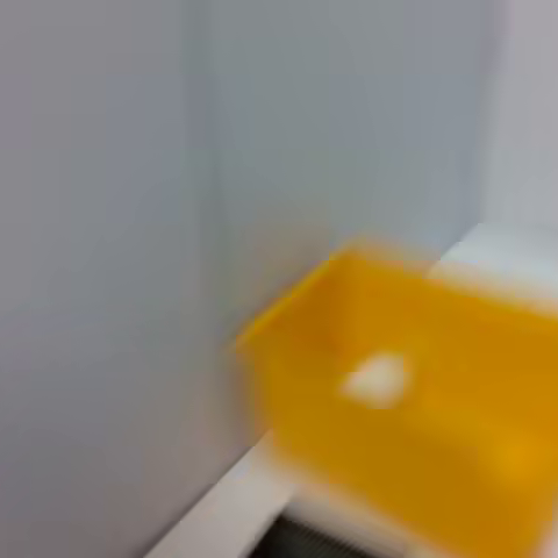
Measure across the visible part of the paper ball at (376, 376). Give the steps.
True size ≈ 4.1 cm
Opposite edges: (358, 367), (402, 390)
Size in the image = √((402 - 358)² + (390 - 367)²) = 50 px
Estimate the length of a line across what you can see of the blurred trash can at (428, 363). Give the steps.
True size ≈ 16.6 cm
Opposite edges: (362, 499), (465, 288)
Size in the image = √((465 - 362)² + (499 - 288)²) = 235 px
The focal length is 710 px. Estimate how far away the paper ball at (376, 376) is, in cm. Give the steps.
Depth = focal length · true size / size in the image = 710 · 4.1 / 50 = 58.2 cm
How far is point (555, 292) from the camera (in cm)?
66.2
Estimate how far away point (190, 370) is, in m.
0.461
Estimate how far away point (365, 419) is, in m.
0.445
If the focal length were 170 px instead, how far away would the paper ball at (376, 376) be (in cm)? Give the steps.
Depth = focal length · true size / size in the image = 170 · 4.1 / 50 = 13.9 cm
